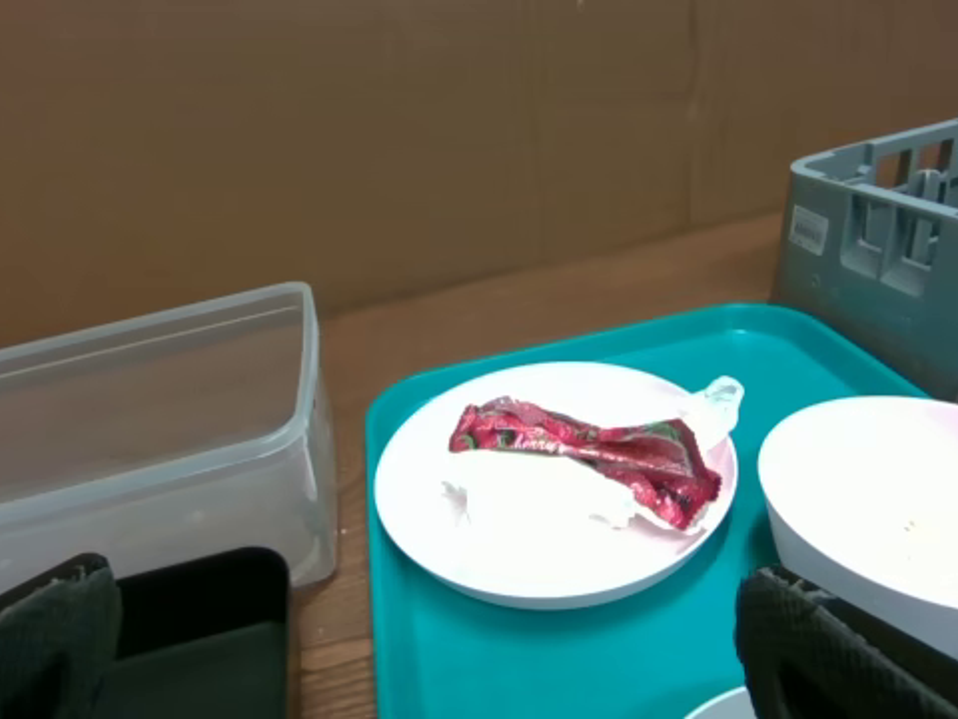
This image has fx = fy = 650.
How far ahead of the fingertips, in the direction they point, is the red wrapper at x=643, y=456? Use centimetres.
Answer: Approximately 18.4 centimeters.
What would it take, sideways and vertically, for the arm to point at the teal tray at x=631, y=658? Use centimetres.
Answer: Shift it 8.1 centimeters right and 14.9 centimeters down.
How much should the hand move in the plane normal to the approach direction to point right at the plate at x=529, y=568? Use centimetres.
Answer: Move 4.6 centimeters right and 14.6 centimeters down.
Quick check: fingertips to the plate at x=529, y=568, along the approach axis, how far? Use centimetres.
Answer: Still 15.7 centimeters.
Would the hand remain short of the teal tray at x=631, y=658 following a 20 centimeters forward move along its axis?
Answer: no
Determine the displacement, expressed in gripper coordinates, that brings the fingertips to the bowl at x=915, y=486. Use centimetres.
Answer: Move the gripper 21.1 centimeters right, 9.9 centimeters down and 15.7 centimeters forward.
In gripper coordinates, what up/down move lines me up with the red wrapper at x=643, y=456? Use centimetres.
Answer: The gripper should go 10.1 centimeters down.
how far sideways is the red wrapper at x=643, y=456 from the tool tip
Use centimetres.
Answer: That's 10.0 centimeters right.
